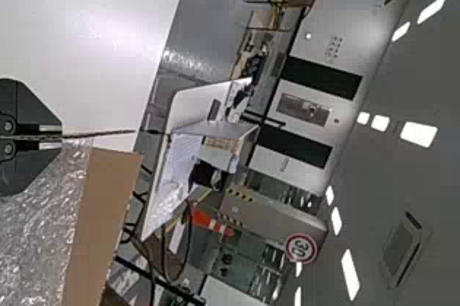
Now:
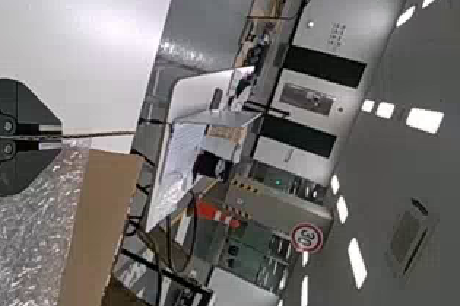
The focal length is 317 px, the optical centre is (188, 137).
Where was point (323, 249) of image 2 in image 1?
[317, 261]
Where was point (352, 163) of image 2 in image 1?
[347, 175]
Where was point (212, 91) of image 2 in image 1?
[210, 102]
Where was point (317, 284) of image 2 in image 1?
[310, 296]
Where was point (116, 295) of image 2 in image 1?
[109, 301]
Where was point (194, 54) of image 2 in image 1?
[193, 63]
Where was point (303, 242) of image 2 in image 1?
[296, 253]
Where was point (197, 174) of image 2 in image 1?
[193, 183]
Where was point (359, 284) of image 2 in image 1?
[353, 296]
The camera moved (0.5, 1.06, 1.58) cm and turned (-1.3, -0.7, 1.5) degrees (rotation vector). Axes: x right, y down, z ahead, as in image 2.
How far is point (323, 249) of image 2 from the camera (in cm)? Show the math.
In image 1: (317, 261)
Lens distortion: small
Without the rotation = (317, 261) rotated by (1.3, 0.7, -1.5) degrees = (324, 250)
Disparity in x = 324 - 323 = 1 px, too small to triangulate
Depth ≈ 729.2 cm
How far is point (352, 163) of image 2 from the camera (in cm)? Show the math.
In image 1: (347, 175)
Lens distortion: small
Without the rotation = (347, 175) rotated by (1.3, 0.7, -1.5) degrees = (352, 164)
Disparity in y = 164 - 163 = 1 px, too small to triangulate
Depth ≈ 770.2 cm
